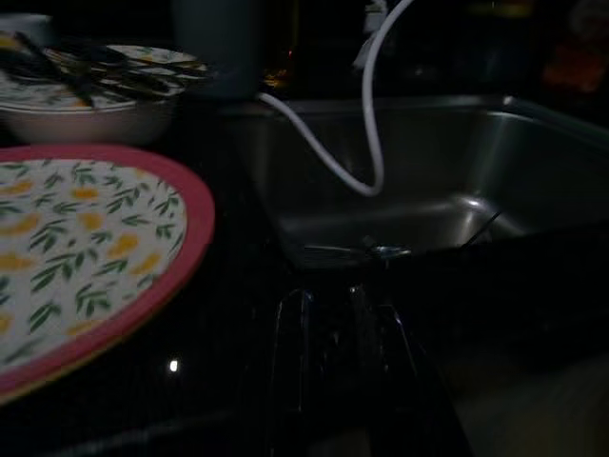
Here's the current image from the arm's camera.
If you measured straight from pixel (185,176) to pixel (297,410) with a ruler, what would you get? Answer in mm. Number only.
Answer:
206
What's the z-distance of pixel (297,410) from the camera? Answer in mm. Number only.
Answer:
70
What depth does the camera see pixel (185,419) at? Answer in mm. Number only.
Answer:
137
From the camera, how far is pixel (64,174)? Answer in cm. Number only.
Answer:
25.2
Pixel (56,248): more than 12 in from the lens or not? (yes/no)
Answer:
No
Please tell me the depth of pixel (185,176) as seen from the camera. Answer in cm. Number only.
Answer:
24.8
